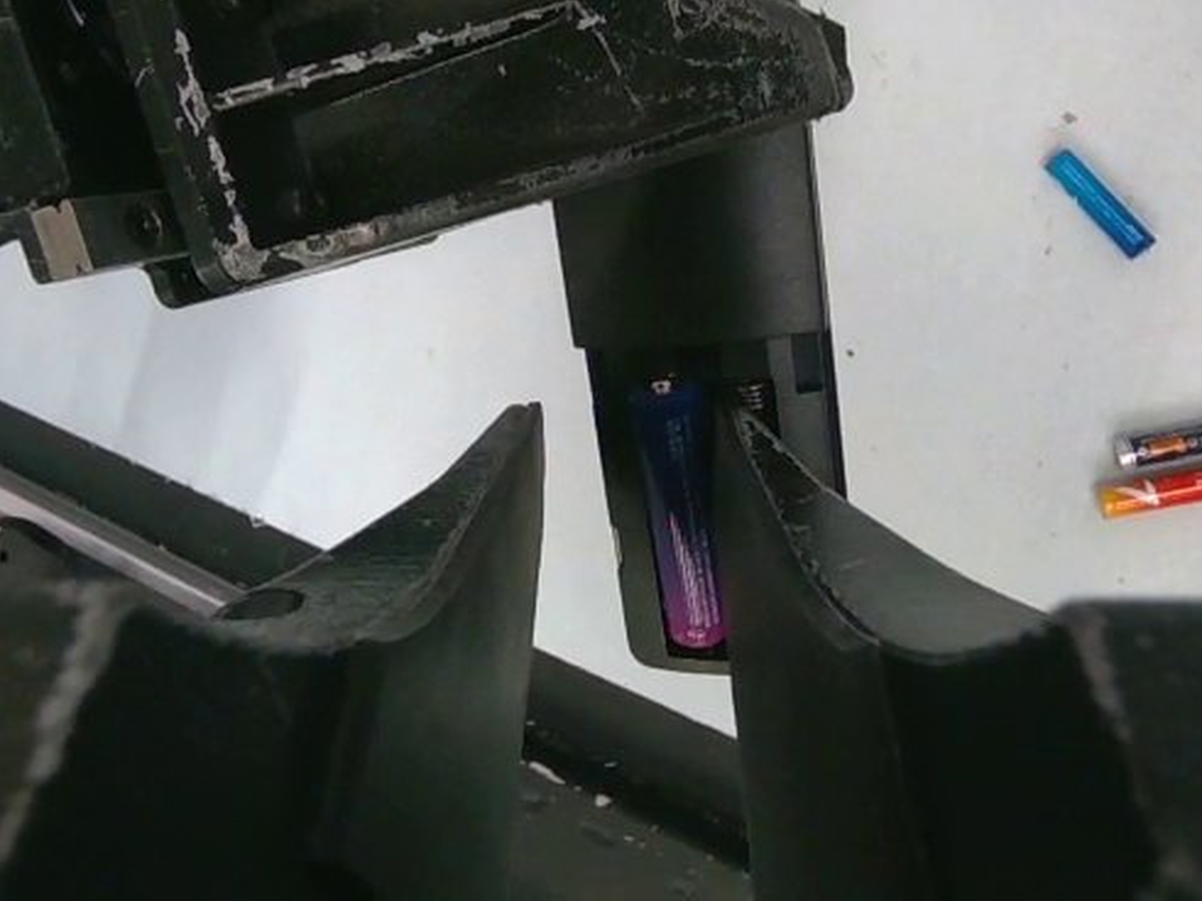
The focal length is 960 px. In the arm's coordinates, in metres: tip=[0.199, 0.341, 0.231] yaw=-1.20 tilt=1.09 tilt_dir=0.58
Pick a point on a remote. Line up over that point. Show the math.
Remote: at (694, 253)
Where the gripper would land: (627, 427)
Gap right in the picture ≈ 0.017 m
Gap up in the picture ≈ 0.024 m
Picture right, in the arm's axes = (cos(yaw), sin(yaw)) = (cos(-1.20), sin(-1.20)) = (0.362, -0.932)
Picture up, in the arm's axes = (-sin(yaw), cos(yaw)) = (0.932, 0.362)
Move = gap right · picture right + gap up · picture up = 0.017 · (0.362, -0.932) + 0.024 · (0.932, 0.362) = (0.029, -0.007) m
New position = tip + move = (0.199, 0.341) + (0.029, -0.007) = (0.228, 0.334) m
Length of the move = √(0.029² + (-0.007)²) = 0.030 m
Lined up to begin with (within 0.02 m)? 0.030 ≥ 0.02, so no
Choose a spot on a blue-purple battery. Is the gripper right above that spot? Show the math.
Blue-purple battery: at (679, 522)
Where the gripper would land: (627, 427)
Gap right in the picture ≈ 0.009 m
Gap up in the picture ≈ -0.014 m
Picture right, in the arm's axes = (cos(yaw), sin(yaw)) = (cos(-1.20), sin(-1.20)) = (0.362, -0.932)
Picture up, in the arm's axes = (-sin(yaw), cos(yaw)) = (0.932, 0.362)
Move = gap right · picture right + gap up · picture up = 0.009 · (0.362, -0.932) + (-0.014) · (0.932, 0.362) = (-0.010, -0.013) m
New position = tip + move = (0.199, 0.341) + (-0.010, -0.013) = (0.189, 0.328) m
Length of the move = √((-0.010)² + (-0.013)²) = 0.016 m
Lined up (within 0.02 m)? 0.016 < 0.02, so yes
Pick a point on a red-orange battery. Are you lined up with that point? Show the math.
Red-orange battery: at (1173, 495)
Where the gripper would land: (627, 427)
Gap right in the picture ≈ 0.099 m
Gap up in the picture ≈ -0.015 m
Picture right, in the arm's axes = (cos(yaw), sin(yaw)) = (cos(-1.20), sin(-1.20)) = (0.362, -0.932)
Picture up, in the arm's axes = (-sin(yaw), cos(yaw)) = (0.932, 0.362)
Move = gap right · picture right + gap up · picture up = 0.099 · (0.362, -0.932) + (-0.015) · (0.932, 0.362) = (0.022, -0.098) m
New position = tip + move = (0.199, 0.341) + (0.022, -0.098) = (0.221, 0.243) m
Length of the move = √(0.022² + (-0.098)²) = 0.100 m
Lined up (within 0.02 m)? 0.100 ≥ 0.02, so no
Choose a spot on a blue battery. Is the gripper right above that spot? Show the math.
Blue battery: at (1100, 201)
Where the gripper would land: (627, 427)
Gap right in the picture ≈ 0.085 m
Gap up in the picture ≈ 0.082 m
Picture right, in the arm's axes = (cos(yaw), sin(yaw)) = (cos(-1.20), sin(-1.20)) = (0.362, -0.932)
Picture up, in the arm's axes = (-sin(yaw), cos(yaw)) = (0.932, 0.362)
Move = gap right · picture right + gap up · picture up = 0.085 · (0.362, -0.932) + 0.082 · (0.932, 0.362) = (0.107, -0.050) m
New position = tip + move = (0.199, 0.341) + (0.107, -0.050) = (0.306, 0.291) m
Length of the move = √(0.107² + (-0.050)²) = 0.118 m
Lined up (within 0.02 m)? 0.118 ≥ 0.02, so no
